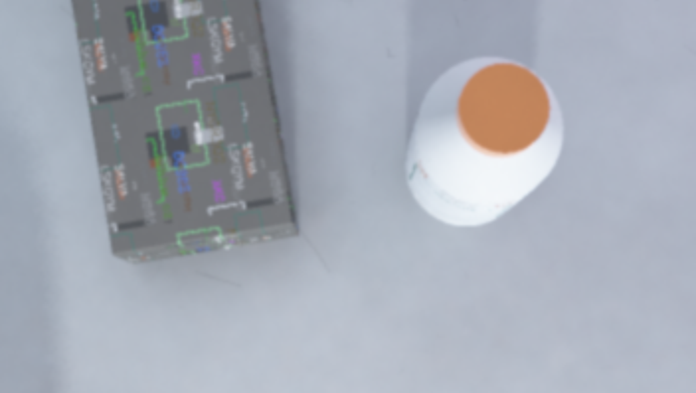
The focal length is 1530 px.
Operator: i need the depth for the box at 165,6
Give it in cm. Leave out the unit.
Robot: 60.1
Operator: For this image, determine the depth of the bottle at 483,141. Give it in cm. Leave out the unit.
Robot: 49.8
Operator: Where along the depth axis is the point at 157,109, counting from the camera (cm)? Leave out the unit.
Robot: 59.7
Operator: What's the distance from my viewpoint to the point at 497,235 (cm)? Leave out the unit.
Robot: 65.5
